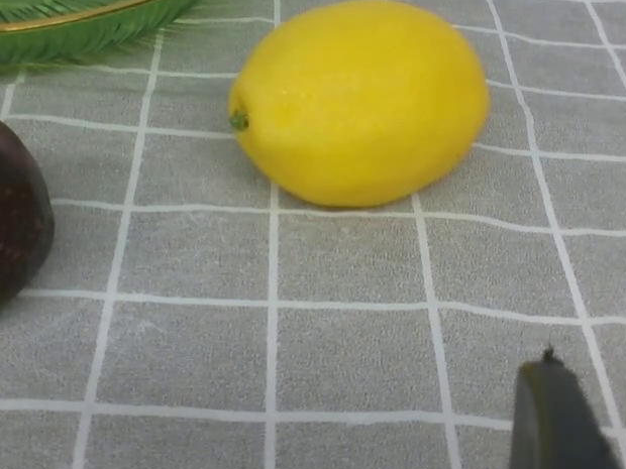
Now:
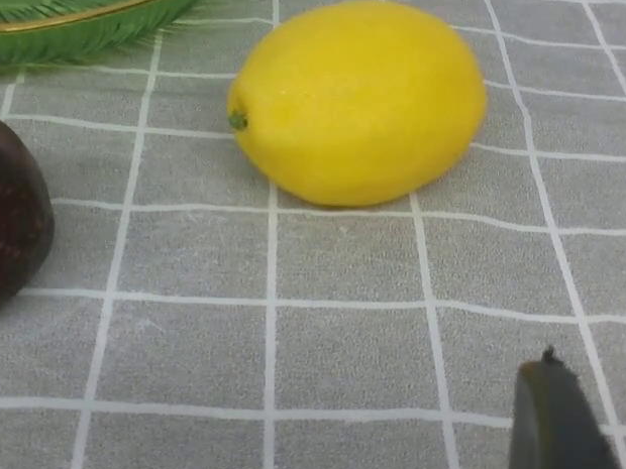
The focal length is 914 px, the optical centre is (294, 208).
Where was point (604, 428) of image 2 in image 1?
[606, 430]
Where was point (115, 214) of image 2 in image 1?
[116, 214]
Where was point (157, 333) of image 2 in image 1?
[157, 334]
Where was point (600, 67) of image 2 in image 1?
[603, 66]
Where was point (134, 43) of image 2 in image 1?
[135, 43]
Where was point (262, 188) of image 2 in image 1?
[263, 188]
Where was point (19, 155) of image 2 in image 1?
[19, 156]
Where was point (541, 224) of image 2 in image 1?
[544, 225]
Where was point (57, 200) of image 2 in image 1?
[57, 200]
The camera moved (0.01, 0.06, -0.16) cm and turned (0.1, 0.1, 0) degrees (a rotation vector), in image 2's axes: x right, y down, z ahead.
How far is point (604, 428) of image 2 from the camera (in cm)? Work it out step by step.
Match in image 1: (606, 430)
Lens distortion: small
Corrected for the turn = (606, 430) rotated by (-0.1, -0.1, 0) degrees = (604, 432)
Parallax in y = 432 - 428 = 4 px, too small to triangulate
Depth: about 25.9 cm
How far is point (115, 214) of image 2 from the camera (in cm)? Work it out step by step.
Match in image 1: (116, 214)
Lens distortion: small
Corrected for the turn = (116, 214) rotated by (-0.1, -0.1, 0) degrees = (114, 216)
Parallax in y = 216 - 214 = 2 px, too small to triangulate
Depth: about 30.4 cm
